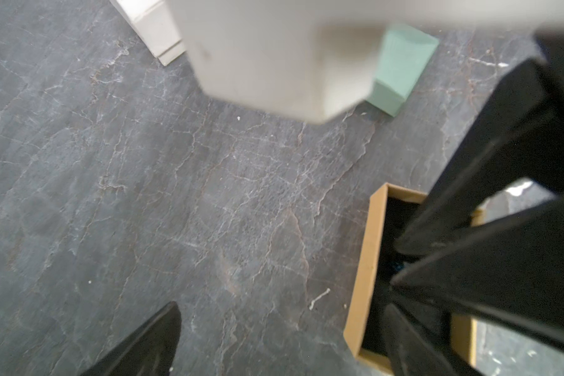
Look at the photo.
Aligning the TCP with the mint green box @ (407, 46) requires a shift to the right.
In the gripper frame, the mint green box @ (407, 46)'s up/down displacement from the approach line is 10.4 cm up.
The mint green box @ (407, 46) lies ahead of the gripper tips, along the gripper axis, by 10.0 cm.
